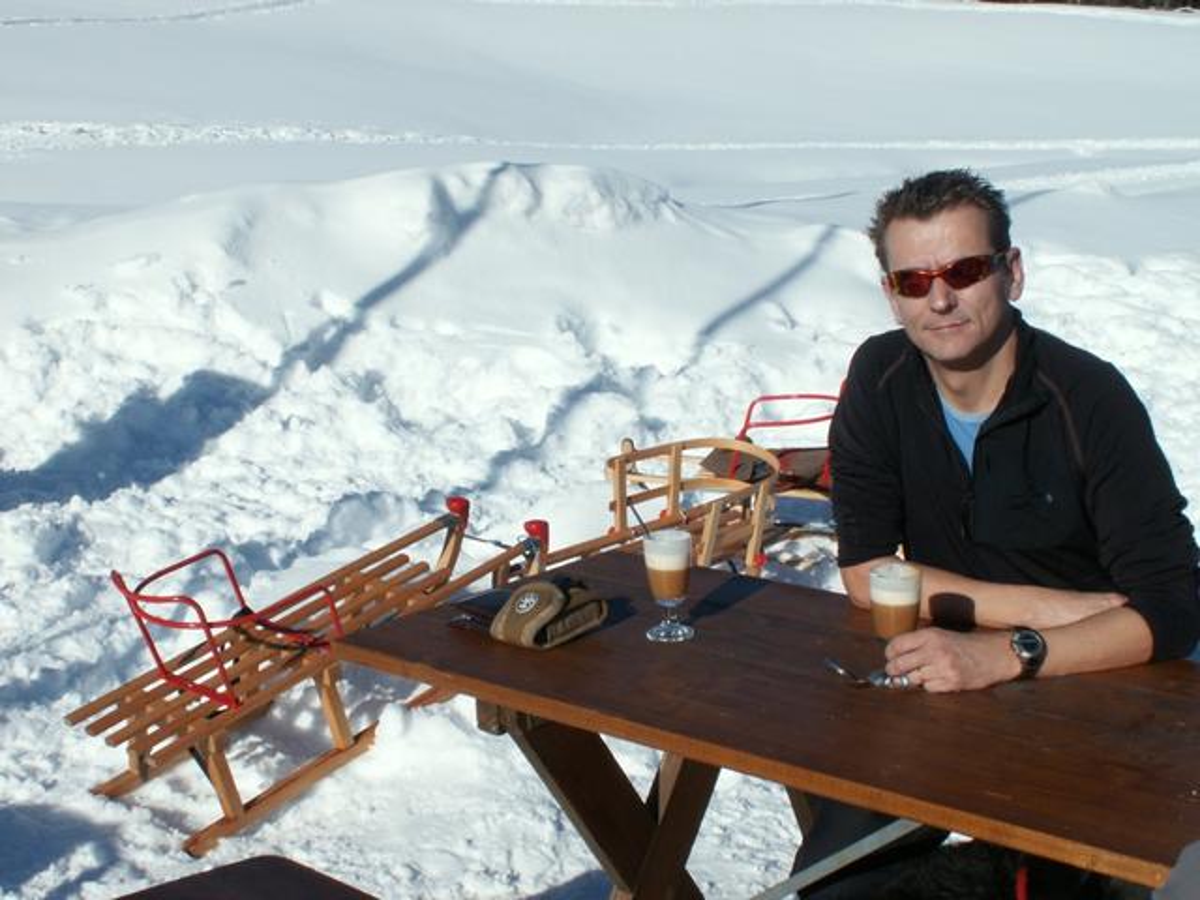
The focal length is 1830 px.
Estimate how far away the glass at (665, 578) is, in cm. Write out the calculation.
Opposite edges: (666, 528), (669, 642)
Actual size ≈ 15.7 cm
Apparent size = √((669 − 666)² + (642 − 528)²) = 114 px
Distance = focal length × actual size ÷ apparent size = 1830 × 15.7 ÷ 114 = 252.0 cm
